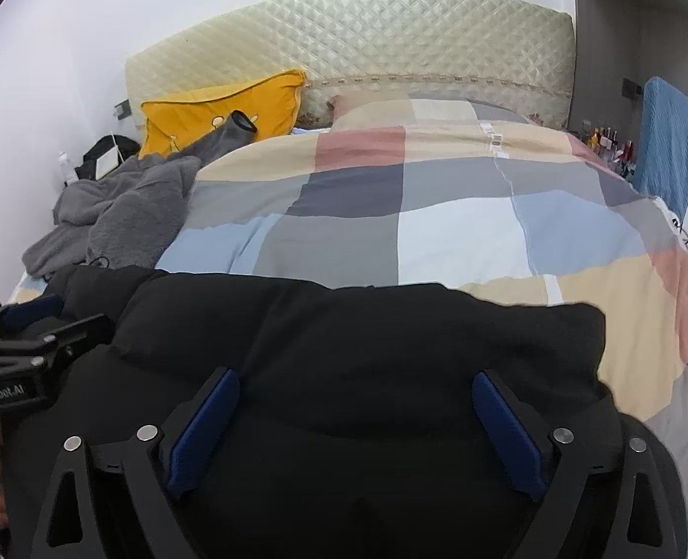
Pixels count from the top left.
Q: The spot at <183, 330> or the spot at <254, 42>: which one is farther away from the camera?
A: The spot at <254, 42>.
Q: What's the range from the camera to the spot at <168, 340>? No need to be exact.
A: 132 mm.
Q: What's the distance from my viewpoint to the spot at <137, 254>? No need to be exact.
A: 408 mm.
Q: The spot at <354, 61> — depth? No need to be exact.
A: 767 mm.
